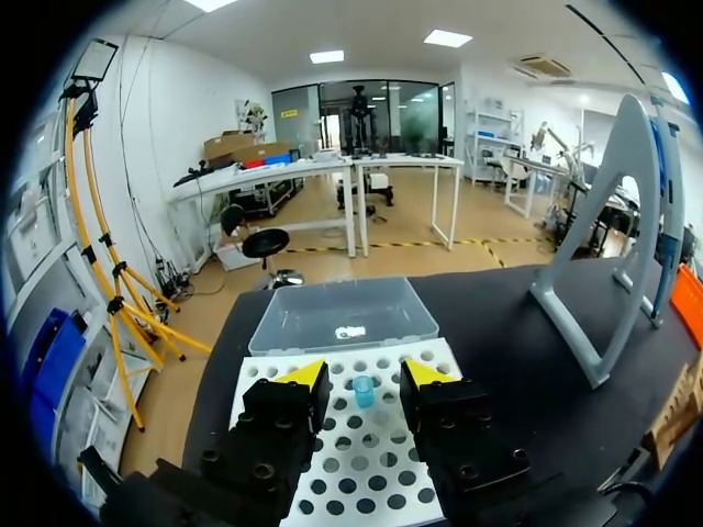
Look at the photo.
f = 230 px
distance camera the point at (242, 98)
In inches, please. 107.7 in from the camera.
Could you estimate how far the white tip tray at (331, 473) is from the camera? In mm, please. Around 74 mm.
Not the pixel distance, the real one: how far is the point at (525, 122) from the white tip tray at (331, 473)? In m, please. That's roughly 5.584 m.
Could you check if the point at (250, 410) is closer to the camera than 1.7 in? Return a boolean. False
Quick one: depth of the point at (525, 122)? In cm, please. Close to 314.3 cm.
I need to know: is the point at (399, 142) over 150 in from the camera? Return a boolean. True
